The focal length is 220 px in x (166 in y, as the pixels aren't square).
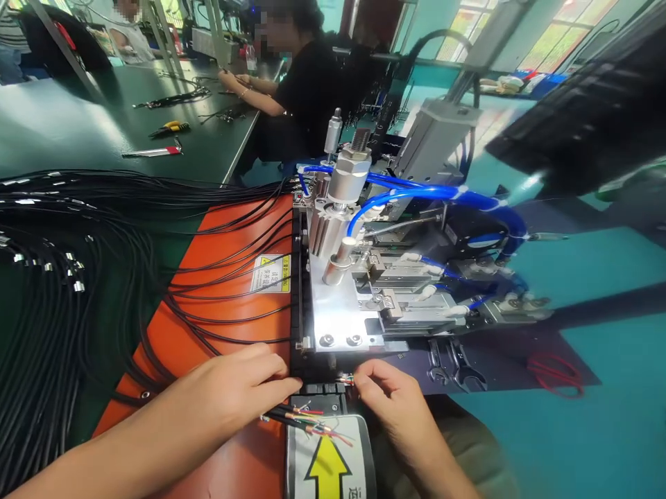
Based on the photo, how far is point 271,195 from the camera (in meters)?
0.41

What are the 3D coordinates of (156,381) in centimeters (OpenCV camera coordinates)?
(-16.2, 16.1, 18.4)

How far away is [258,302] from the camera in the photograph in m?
0.25

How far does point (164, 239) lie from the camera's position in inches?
11.89

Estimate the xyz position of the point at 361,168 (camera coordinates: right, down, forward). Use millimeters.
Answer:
(17, -69, 145)

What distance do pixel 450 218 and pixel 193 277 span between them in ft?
1.09

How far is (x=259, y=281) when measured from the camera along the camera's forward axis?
0.28 meters

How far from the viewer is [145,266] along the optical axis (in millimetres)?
262

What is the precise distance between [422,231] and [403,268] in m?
0.08

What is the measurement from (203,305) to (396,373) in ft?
0.74

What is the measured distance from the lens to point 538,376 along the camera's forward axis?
0.38 metres

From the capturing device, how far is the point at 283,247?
0.33 metres

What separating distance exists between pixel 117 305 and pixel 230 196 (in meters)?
0.28

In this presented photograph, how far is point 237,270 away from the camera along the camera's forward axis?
29.0cm

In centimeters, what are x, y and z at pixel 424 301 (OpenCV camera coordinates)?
(10.5, 8.2, 26.9)

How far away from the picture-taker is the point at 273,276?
291mm
